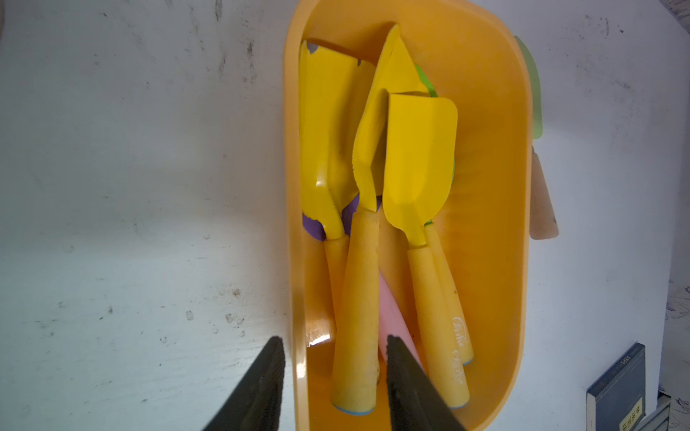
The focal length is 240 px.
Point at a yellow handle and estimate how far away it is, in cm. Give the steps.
Pixel: (444, 362)
Endpoints: (420, 331), (450, 324)
Apparent span = √((450 − 420)² + (331 − 324)²) = 31 px
Physical span ≈ 2.1 cm
Distance from the camera = focal length × physical span / apparent span = 240 × 2.1 / 31 = 16.3 cm
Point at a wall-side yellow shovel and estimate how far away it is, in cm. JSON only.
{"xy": [422, 119], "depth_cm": 15.2}
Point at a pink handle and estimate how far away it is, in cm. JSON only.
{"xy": [391, 322], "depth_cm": 16.7}
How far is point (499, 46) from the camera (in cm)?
15.1
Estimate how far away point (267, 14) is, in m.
0.153
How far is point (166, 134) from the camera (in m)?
0.135
